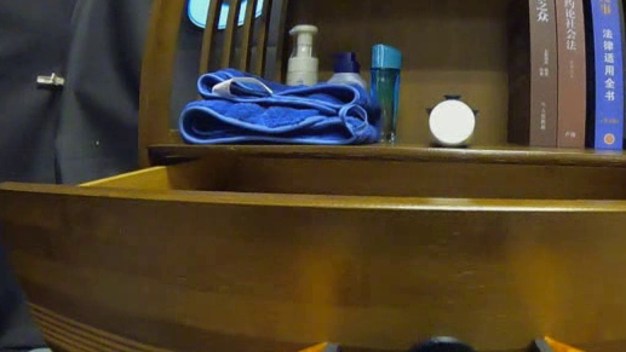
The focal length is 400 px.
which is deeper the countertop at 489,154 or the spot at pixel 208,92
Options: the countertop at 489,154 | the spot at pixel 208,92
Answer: the spot at pixel 208,92
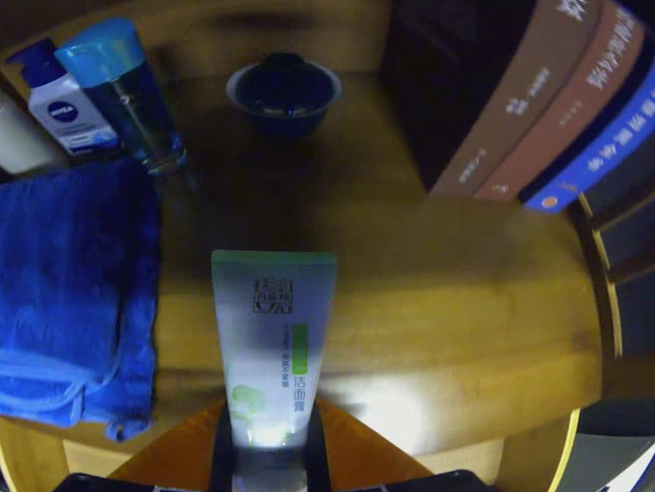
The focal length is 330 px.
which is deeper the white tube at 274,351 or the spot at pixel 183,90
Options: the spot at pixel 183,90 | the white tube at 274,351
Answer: the spot at pixel 183,90
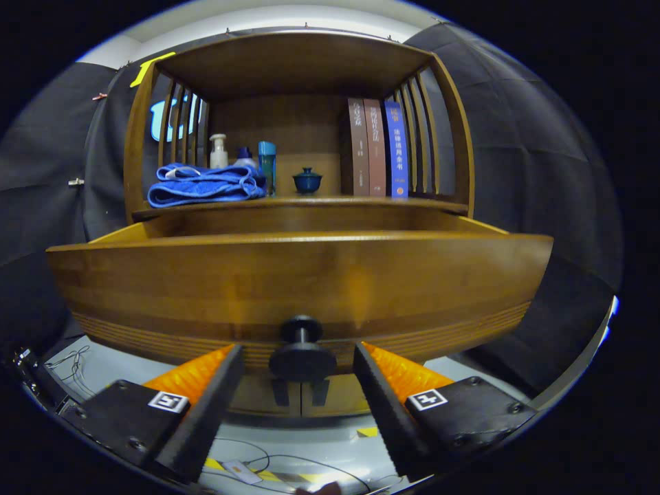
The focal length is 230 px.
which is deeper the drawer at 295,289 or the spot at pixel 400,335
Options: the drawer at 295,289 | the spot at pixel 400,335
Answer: the spot at pixel 400,335
